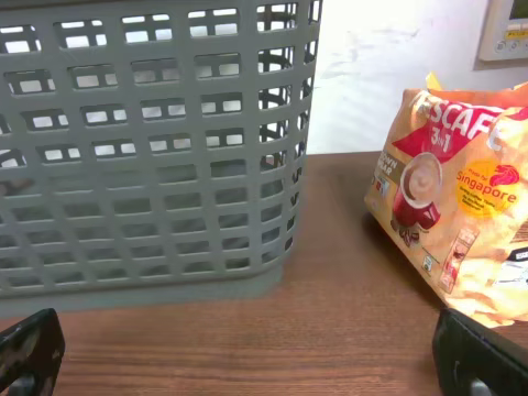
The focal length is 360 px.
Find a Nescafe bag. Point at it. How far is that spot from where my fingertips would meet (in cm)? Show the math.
Where the fingertips would meet: at (251, 328), depth ~ 9.5 cm
Nescafe bag: at (485, 209), depth ~ 25.6 cm
Forward = object depth - fingertip depth = 25.6 - 9.5 = 16.1 cm
Right of the fingertips ~ 16.9 cm
Down from the fingertips ~ -2.6 cm
Distance = sqrt(forward**2 + right**2 + down**2) = sqrt(16.1**2 + 16.9**2 + (-2.6)**2) = 23.5 cm
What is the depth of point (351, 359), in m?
0.272
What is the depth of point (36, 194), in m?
0.248
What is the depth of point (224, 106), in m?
0.224
